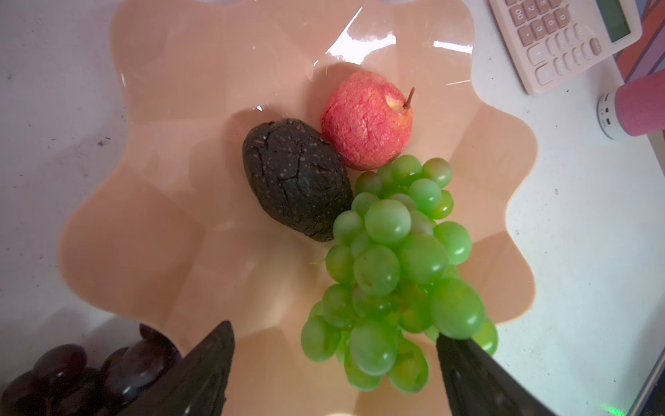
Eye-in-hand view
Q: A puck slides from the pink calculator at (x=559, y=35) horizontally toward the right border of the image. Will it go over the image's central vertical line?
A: No.
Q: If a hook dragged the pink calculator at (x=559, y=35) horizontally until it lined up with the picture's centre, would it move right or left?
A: Left.
